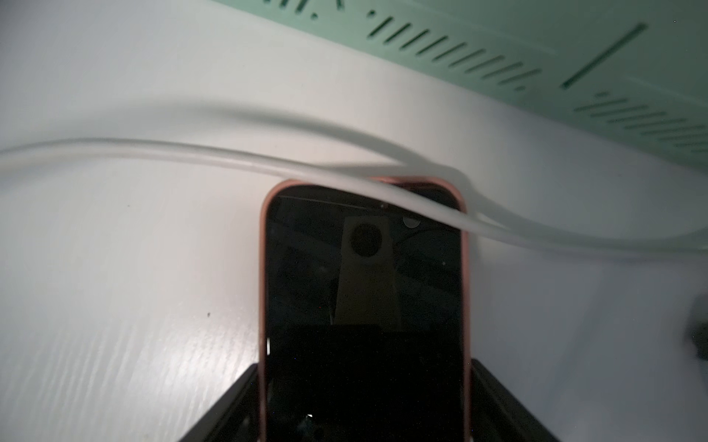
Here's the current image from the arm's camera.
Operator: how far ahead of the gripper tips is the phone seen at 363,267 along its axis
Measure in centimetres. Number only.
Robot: 0.8
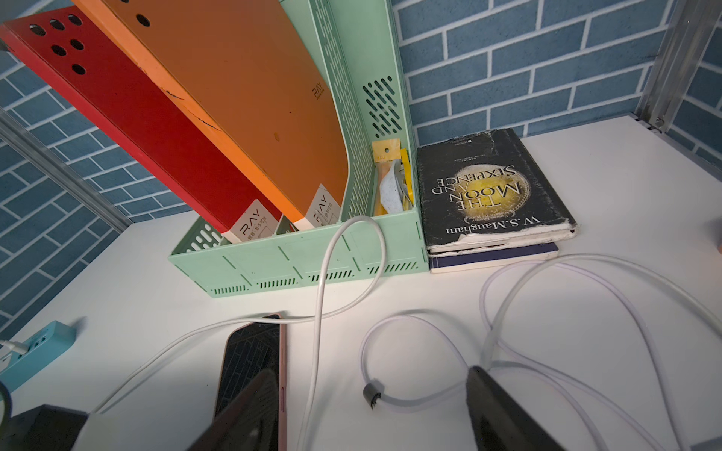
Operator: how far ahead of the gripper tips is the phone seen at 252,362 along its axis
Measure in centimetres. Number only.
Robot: 13.0
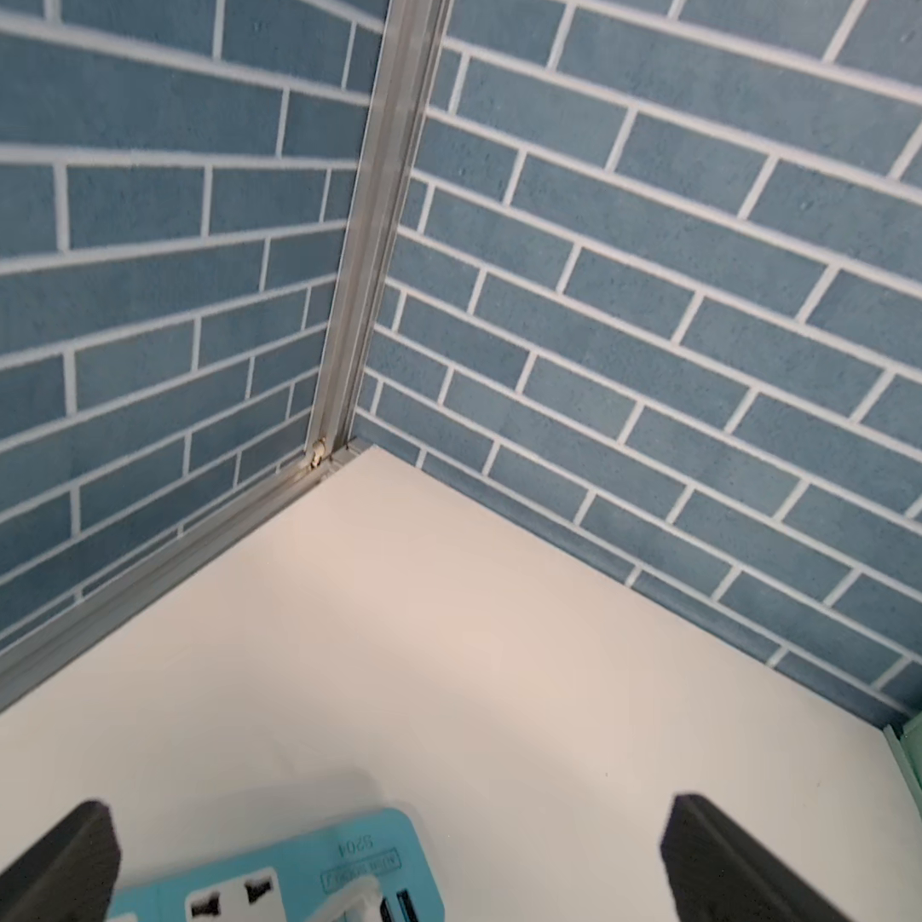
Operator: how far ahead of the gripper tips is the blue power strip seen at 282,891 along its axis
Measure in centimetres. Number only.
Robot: 7.5
